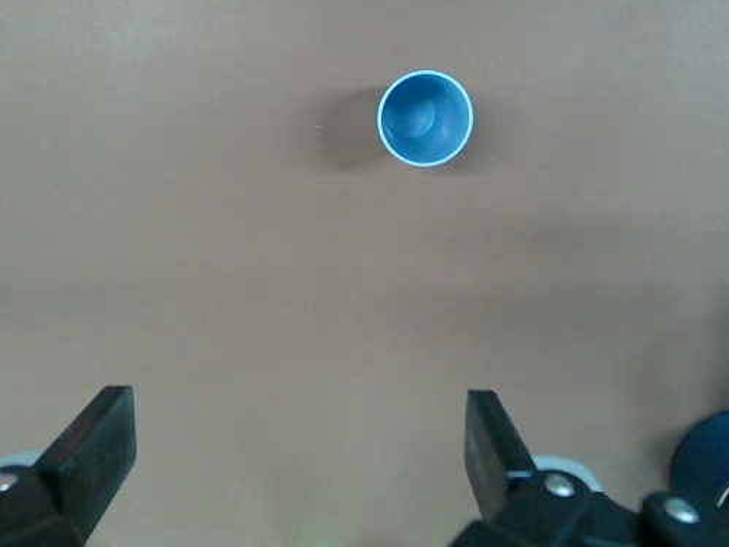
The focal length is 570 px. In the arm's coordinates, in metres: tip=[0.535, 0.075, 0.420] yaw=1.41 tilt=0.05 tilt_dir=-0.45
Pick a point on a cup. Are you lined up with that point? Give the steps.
Cup: pixel (424, 108)
Spot straight below the gripper: (333, 190)
Gap right in the image ~ 0.091 m
Gap up in the image ~ 0.082 m
Image right, in the arm's axes = (cos(yaw), sin(yaw)) = (cos(1.41), sin(1.41)) = (0.160, 0.987)
Image up, in the arm's axes = (-sin(yaw), cos(yaw)) = (-0.987, 0.160)
Move = gap right * image right + gap up * image up = 0.091 * (0.160, 0.987) + 0.082 * (-0.987, 0.160) = (-0.066, 0.103) m
Target = tip + move = (0.535, 0.075) + (-0.066, 0.103) = (0.469, 0.178) m
Length of the move = sqrt((-0.066)**2 + 0.103**2) = 0.122 m
Lined up (within 0.02 m)? 0.122 >= 0.02, so no
